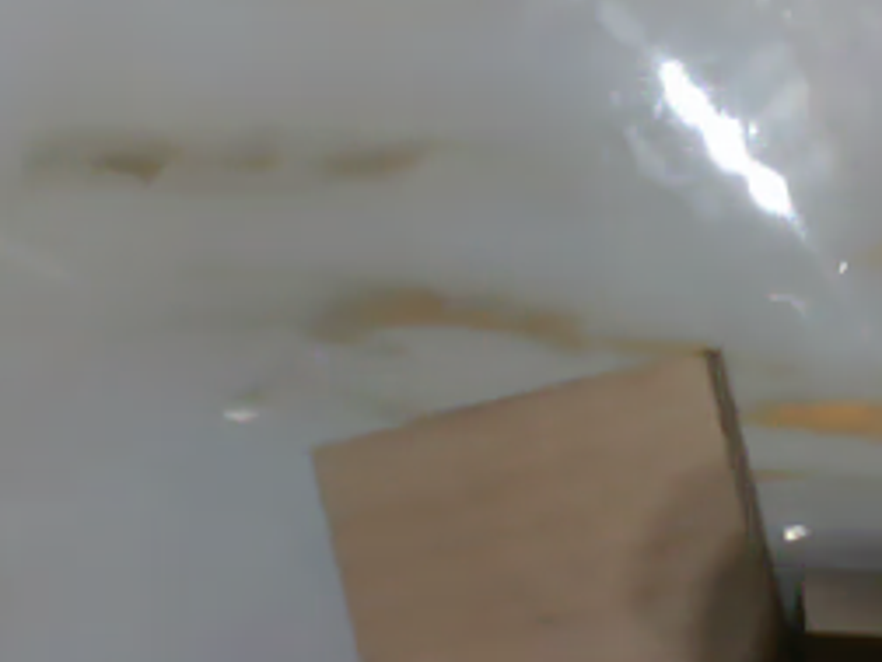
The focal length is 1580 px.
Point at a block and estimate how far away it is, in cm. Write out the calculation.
Location: (540, 516)
Edges: (356, 634), (765, 540)
Apparent size = √((765 - 356)² + (634 - 540)²) = 420 px
Physical size ≈ 5.2 cm
Distance from the camera = focal length × physical size / apparent size = 1580 × 5.2 / 420 = 19.6 cm
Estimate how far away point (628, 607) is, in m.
0.192
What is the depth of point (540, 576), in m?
0.193
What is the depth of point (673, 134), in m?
0.237
